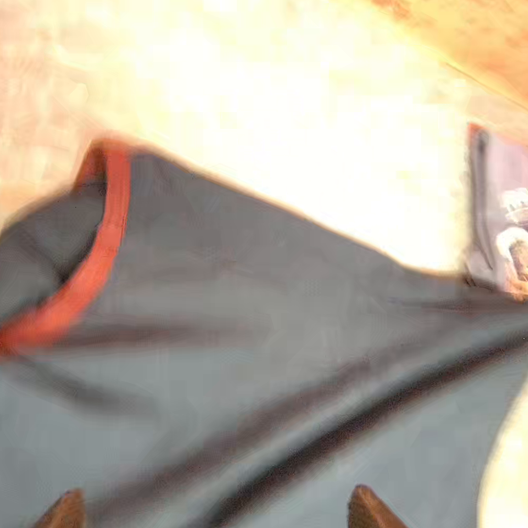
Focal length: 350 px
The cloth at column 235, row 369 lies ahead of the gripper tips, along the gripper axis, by 177 mm.
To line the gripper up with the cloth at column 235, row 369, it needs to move 18 mm right.
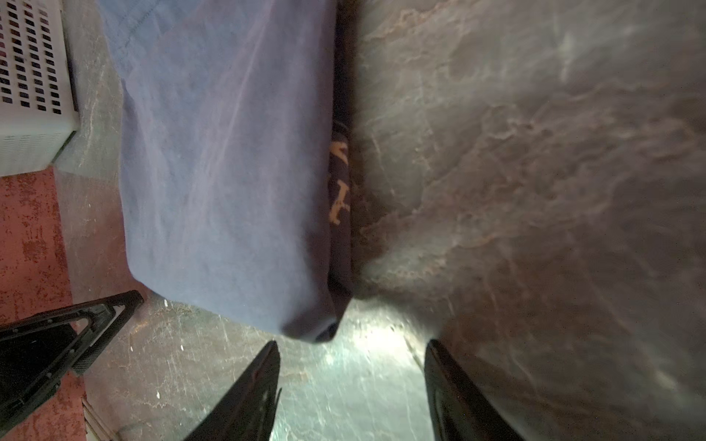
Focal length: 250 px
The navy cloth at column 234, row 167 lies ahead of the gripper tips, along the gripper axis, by 47 mm.
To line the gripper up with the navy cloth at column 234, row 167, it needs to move 50 mm left.
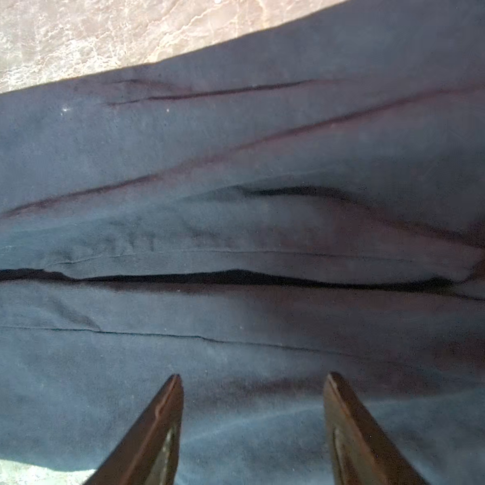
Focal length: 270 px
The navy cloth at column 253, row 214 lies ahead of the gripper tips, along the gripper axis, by 73 mm.
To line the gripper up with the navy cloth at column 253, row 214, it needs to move 4 mm right.
